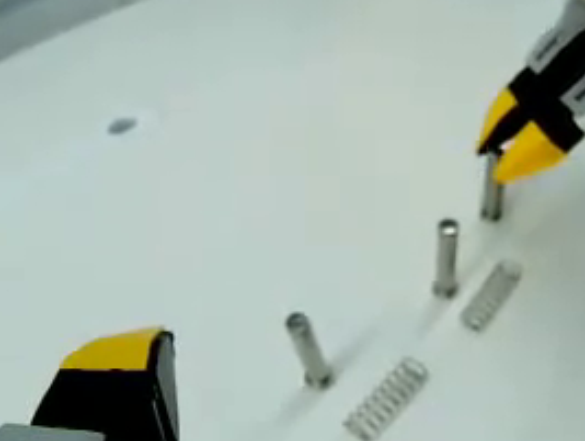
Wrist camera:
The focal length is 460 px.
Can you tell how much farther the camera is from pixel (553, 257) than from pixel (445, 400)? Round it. 5 centimeters
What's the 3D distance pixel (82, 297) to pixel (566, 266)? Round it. 35 centimeters
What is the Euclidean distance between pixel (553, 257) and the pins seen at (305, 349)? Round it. 18 centimeters
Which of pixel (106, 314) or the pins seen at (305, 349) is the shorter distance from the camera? the pins seen at (305, 349)
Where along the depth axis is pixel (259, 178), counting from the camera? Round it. 41 centimeters
